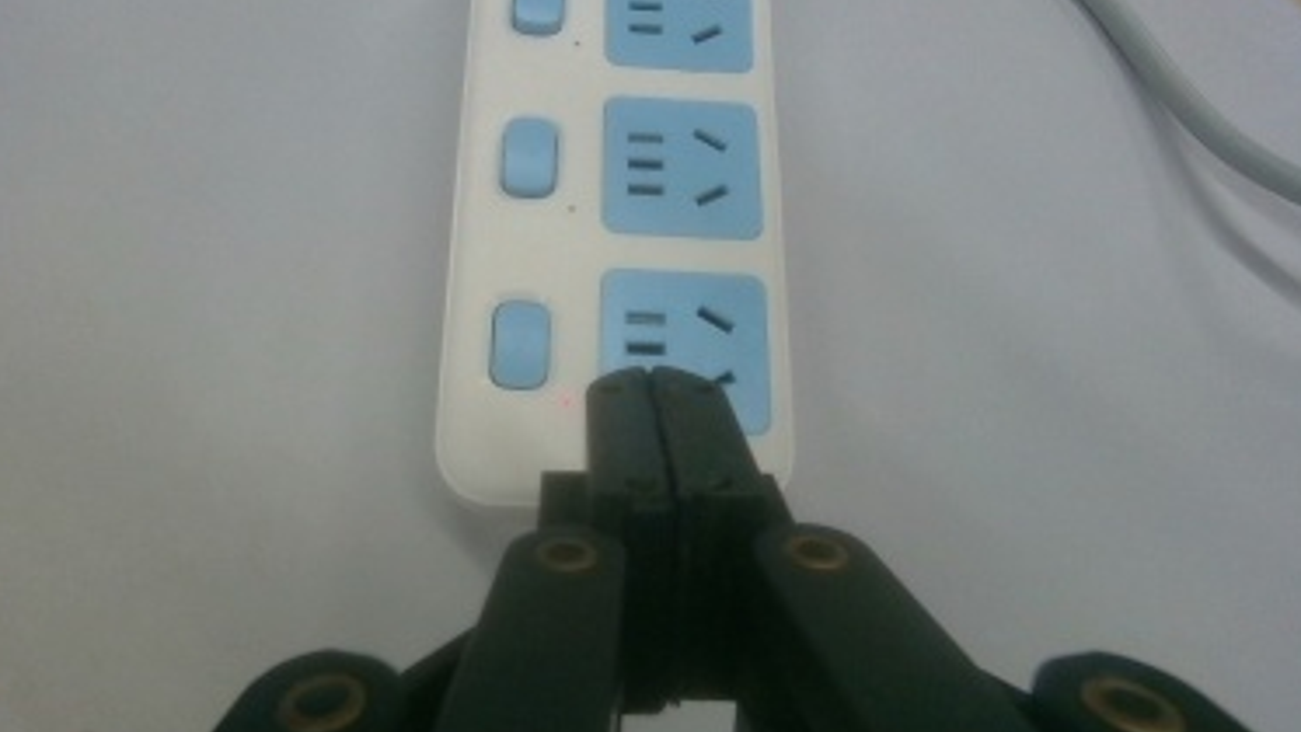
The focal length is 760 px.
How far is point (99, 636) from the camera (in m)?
0.158
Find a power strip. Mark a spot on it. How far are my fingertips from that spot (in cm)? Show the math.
Where the fingertips would meet: pixel (641, 423), depth ≈ 11.2 cm
Power strip: pixel (615, 245), depth ≈ 15.9 cm
Ahead = object depth − fingertip depth = 15.9 − 11.2 = 4.7 cm
Right of the fingertips ≈ -0.2 cm
Down from the fingertips ≈ -3.4 cm
Distance = √(ahead² + right² + down²) = √(4.7² + (-0.2)² + (-3.4)²) = 5.8 cm
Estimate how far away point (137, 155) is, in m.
0.189
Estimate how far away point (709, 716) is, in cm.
16.2
